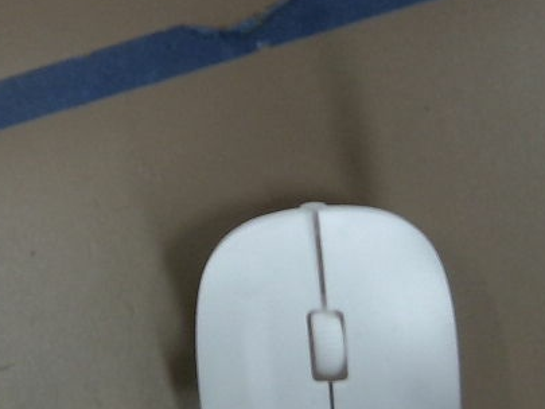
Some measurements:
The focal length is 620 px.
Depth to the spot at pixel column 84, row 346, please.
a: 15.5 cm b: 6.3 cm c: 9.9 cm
a
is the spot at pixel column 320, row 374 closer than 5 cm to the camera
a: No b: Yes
a
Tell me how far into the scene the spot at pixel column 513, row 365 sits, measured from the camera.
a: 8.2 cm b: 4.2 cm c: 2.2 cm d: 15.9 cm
d
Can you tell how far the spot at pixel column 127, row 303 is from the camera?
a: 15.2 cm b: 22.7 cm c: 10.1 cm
a
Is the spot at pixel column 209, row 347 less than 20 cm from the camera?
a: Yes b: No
a
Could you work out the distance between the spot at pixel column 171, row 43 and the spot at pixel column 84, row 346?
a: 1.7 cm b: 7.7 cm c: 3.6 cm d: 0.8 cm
b
